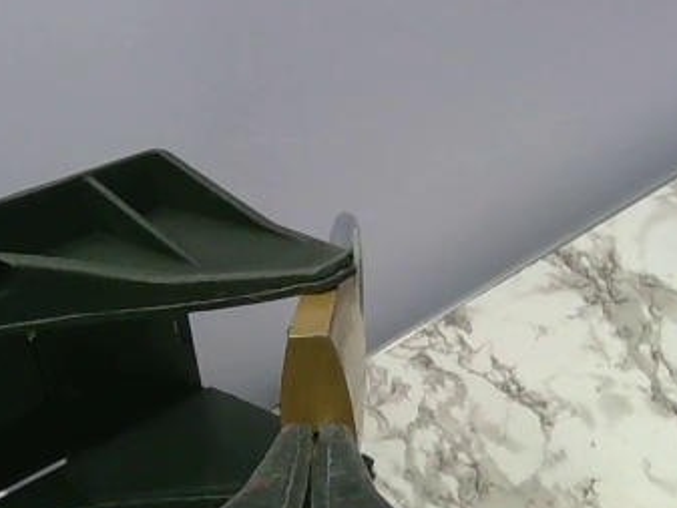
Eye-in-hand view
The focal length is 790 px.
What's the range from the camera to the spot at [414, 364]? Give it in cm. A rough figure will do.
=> Roughly 72 cm
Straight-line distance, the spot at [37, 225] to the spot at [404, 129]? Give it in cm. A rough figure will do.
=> Roughly 54 cm
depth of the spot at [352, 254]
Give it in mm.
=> Roughly 186 mm
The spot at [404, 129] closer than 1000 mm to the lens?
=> Yes
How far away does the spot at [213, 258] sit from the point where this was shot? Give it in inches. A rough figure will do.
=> Roughly 8 in
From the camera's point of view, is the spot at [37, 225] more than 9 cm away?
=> Yes
